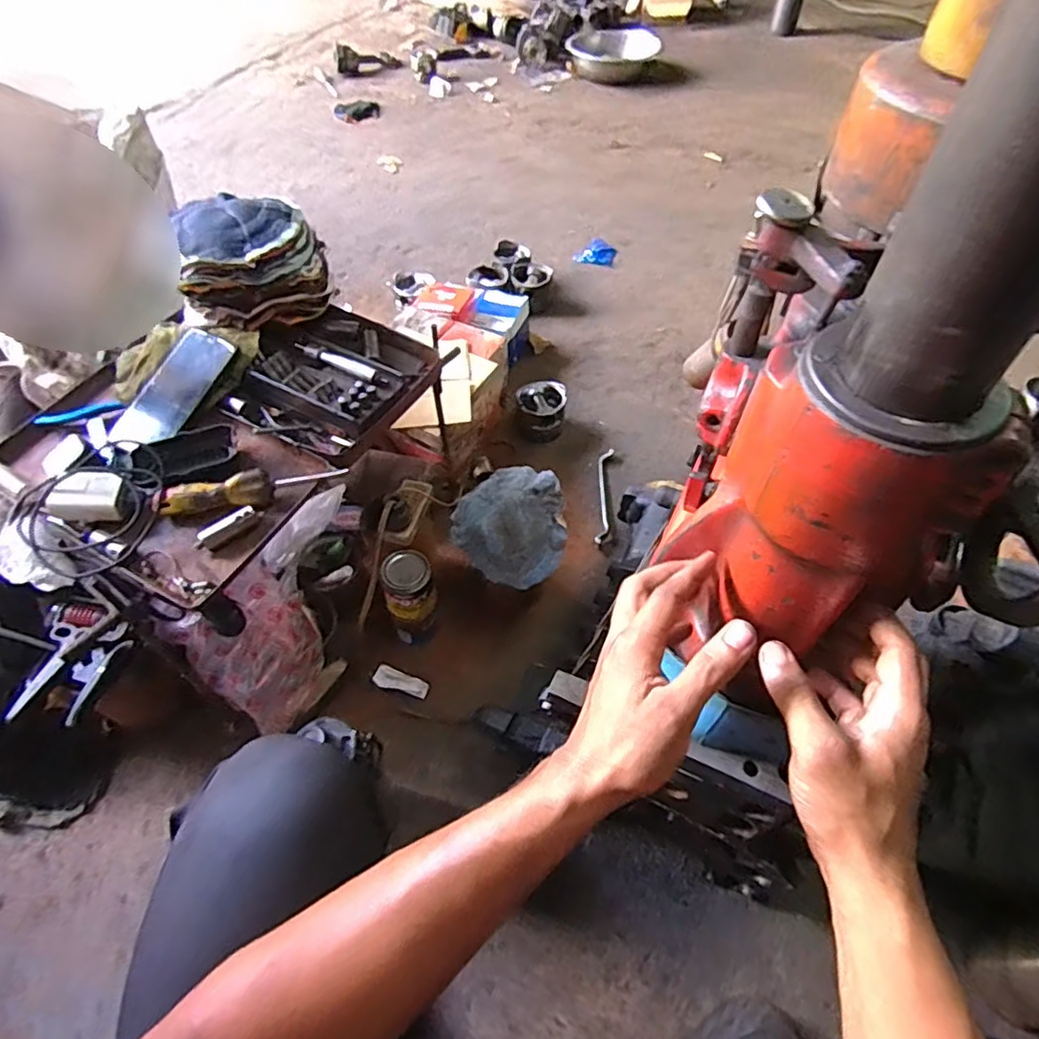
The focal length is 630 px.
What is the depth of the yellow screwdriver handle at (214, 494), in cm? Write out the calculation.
Endpoints: (155, 500), (274, 486)
True size ≈ 12.7 cm
Size in the image = sqrt((274 - 155)^2 + (500 - 486)^2) = 120 px
Depth = focal length * true size / size in the image = 630 * 12.7 / 120 = 66.7 cm
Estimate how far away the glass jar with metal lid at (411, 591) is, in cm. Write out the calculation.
Endpoints: (399, 550), (422, 640)
True size ≈ 13.6 cm
Size in the image = sqrt((422 - 399)^2 + (640 - 550)^2) = 93 px
Depth = focal length * true size / size in the image = 630 * 13.6 / 93 = 92.1 cm
